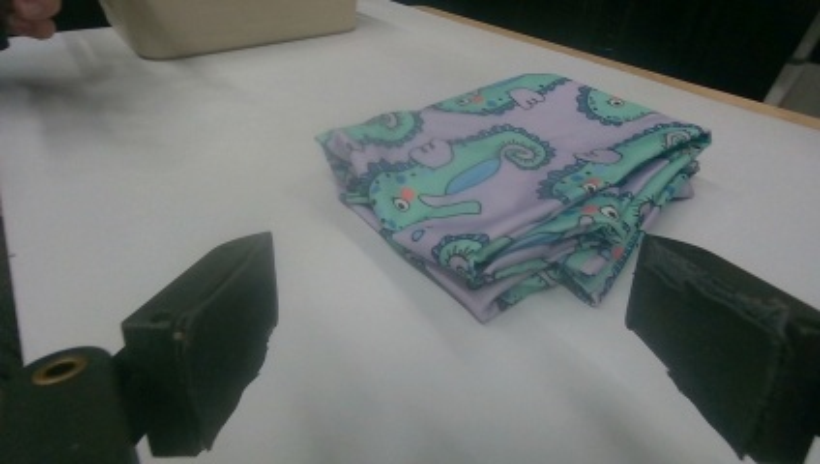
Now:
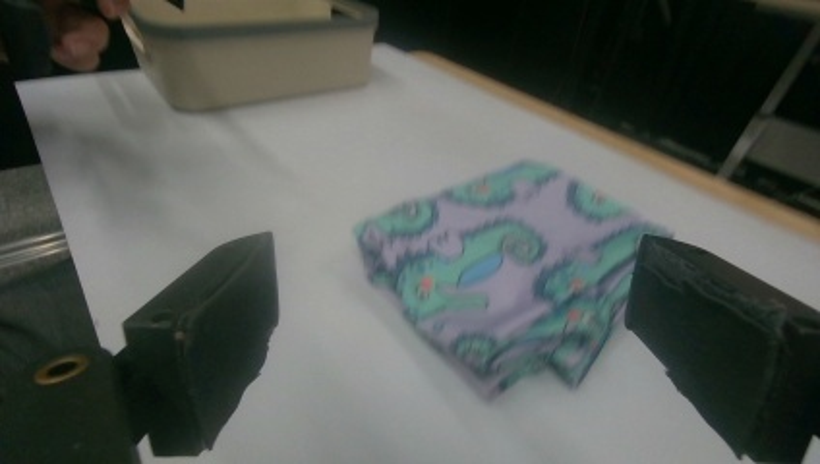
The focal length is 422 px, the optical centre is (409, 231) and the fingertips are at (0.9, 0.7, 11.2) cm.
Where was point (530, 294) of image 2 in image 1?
[535, 197]
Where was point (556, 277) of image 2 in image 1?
[566, 179]
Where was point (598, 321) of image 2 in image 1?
[622, 221]
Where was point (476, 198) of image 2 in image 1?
[469, 107]
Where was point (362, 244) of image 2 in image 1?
[328, 152]
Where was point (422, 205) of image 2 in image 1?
[403, 117]
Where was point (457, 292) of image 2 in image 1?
[444, 201]
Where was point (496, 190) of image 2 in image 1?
[492, 100]
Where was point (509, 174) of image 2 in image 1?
[508, 85]
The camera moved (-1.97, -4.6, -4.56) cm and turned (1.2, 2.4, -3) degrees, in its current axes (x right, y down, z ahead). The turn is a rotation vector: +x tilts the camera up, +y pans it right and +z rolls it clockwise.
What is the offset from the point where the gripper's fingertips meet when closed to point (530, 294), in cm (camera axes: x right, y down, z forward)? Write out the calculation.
Same point in image 1: (535, 197)
Lens distortion: small
Without the rotation = (535, 197) rotated by (-1.2, -2.4, 3) degrees = (517, 212)
Shift in y = 212 - 294 = -82 px
Pixels from centre = 212 - 231 = -19 px
Depth = (focal length · move down - pixels from centre · move ahead) / shift = (422 · (-4.6) - (-19) · (-4.56)) / (-82) = (-1941.2 - 86.64) / (-82) = -2027.84 / (-82) = 24.7 cm
Right of the camera = (x - centre x) · depth / focal length = (530 - 409) · 24.7 / 422 = 7.1 cm
Down from the camera = (y - centre y) · depth / focal length = (294 - 231) · 24.7 / 422 = 3.7 cm
From the fingertips = (right, down, depth) - fingertips = (7.1, 3.7, 24.7) - (0.9, 0.7, 11.2) = (6.2, 3.0, 13.5) cm
Between the fingers? no
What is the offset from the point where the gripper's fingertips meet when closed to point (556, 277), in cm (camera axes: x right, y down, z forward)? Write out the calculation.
Same point in image 1: (566, 179)
Lens distortion: small
Without the rotation = (566, 179) rotated by (-1.2, -2.4, 3) degrees = (548, 196)
Shift in y = 196 - 277 = -81 px
Pixels from centre = 196 - 231 = -35 px
Depth = (focal length · move down - pixels from centre · move ahead) / shift = (422 · (-4.6) - (-35) · (-4.56)) / (-81) = (-1941.2 - 159.6) / (-81) = -2100.8 / (-81) = 25.9 cm
Right of the camera = (x - centre x) · depth / focal length = (556 - 409) · 25.9 / 422 = 9.0 cm
Down from the camera = (y - centre y) · depth / focal length = (277 - 231) · 25.9 / 422 = 2.8 cm
From the fingertips = (right, down, depth) - fingertips = (9.0, 2.8, 25.9) - (0.9, 0.7, 11.2) = (8.1, 2.1, 14.7) cm
Between the fingers? no
